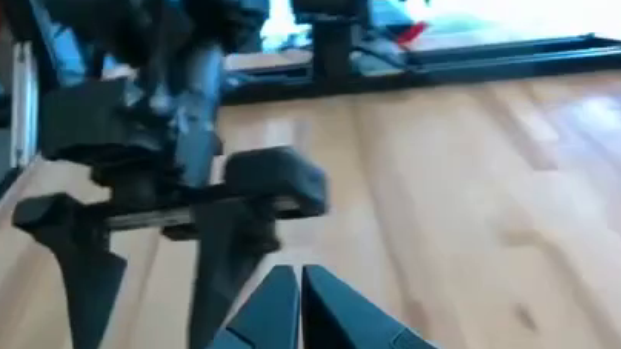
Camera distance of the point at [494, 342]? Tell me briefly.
Looks like 31.0 centimetres.
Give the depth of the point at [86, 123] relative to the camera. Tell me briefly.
The depth is 23.2 centimetres.
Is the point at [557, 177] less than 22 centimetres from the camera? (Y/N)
N
